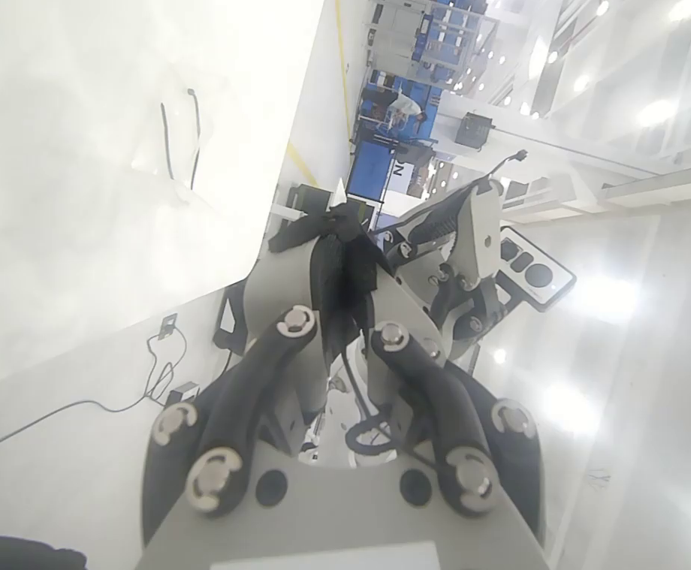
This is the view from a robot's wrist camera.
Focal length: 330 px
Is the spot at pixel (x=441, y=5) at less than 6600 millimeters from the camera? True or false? true
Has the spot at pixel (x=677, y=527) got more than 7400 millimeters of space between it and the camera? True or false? false
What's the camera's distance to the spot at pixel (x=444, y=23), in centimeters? 424.9
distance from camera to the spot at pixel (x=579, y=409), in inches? 187.2
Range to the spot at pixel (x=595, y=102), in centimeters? 474.2
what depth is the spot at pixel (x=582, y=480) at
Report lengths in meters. 4.660
